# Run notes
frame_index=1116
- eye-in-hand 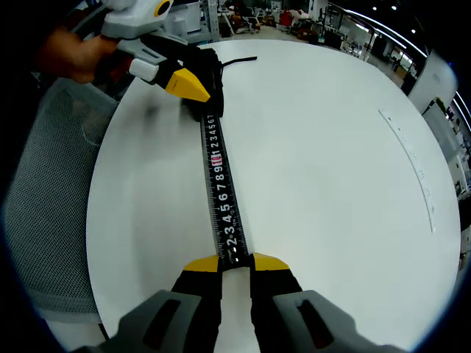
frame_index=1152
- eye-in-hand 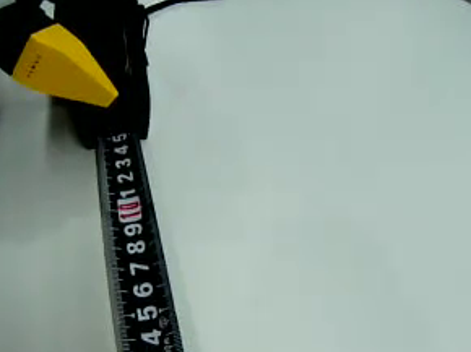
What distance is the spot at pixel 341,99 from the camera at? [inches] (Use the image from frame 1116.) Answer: 8.5
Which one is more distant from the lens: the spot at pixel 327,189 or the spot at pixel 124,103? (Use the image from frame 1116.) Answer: spot at pixel 124,103
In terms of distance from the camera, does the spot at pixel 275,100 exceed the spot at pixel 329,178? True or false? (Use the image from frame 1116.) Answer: True.
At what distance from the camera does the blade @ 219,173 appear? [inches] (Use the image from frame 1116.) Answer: 5.5
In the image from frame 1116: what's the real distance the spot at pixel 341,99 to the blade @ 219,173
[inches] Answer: 10.6
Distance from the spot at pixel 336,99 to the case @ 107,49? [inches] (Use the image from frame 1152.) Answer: 6.1
